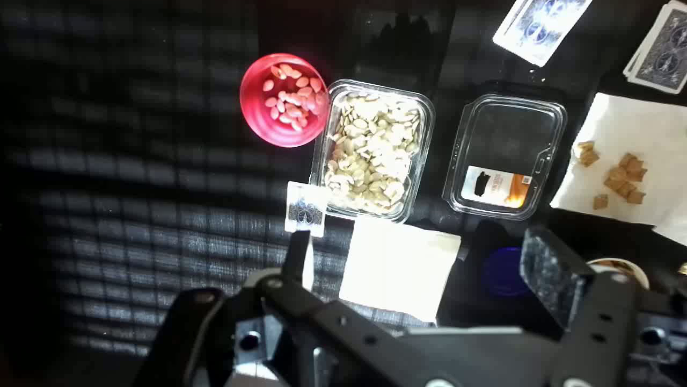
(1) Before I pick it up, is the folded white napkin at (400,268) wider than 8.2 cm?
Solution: Yes.
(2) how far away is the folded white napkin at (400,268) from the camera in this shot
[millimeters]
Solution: 655 mm.
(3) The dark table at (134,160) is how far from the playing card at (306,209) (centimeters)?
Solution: 29.2 cm.
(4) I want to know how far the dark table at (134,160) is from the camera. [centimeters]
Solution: 64.3 cm.
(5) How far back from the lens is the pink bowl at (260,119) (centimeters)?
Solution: 56.4 cm.
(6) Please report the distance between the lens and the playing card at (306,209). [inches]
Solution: 25.0 in.
